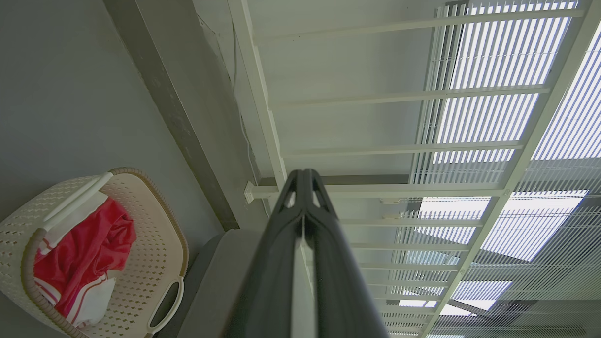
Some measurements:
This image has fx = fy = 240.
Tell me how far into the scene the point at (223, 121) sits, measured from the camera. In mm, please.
857 mm
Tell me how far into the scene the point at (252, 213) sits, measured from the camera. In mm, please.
1114 mm
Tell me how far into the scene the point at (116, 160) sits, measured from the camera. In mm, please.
518 mm
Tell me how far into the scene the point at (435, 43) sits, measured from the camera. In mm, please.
836 mm
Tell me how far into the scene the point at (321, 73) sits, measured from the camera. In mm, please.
947 mm
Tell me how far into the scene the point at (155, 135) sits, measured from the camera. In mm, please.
632 mm
